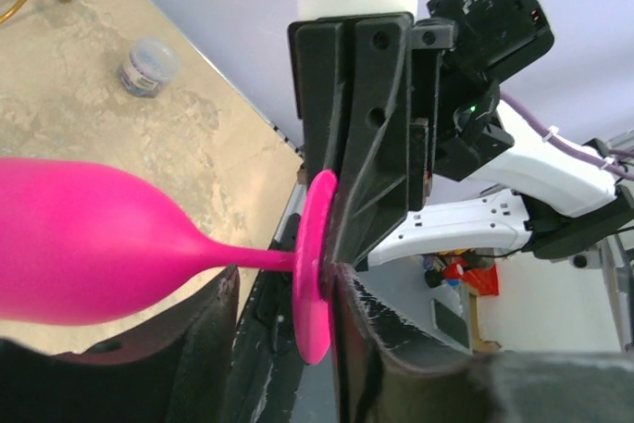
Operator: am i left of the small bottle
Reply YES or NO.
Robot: NO
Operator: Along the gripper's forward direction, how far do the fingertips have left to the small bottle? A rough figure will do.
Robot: 38 cm
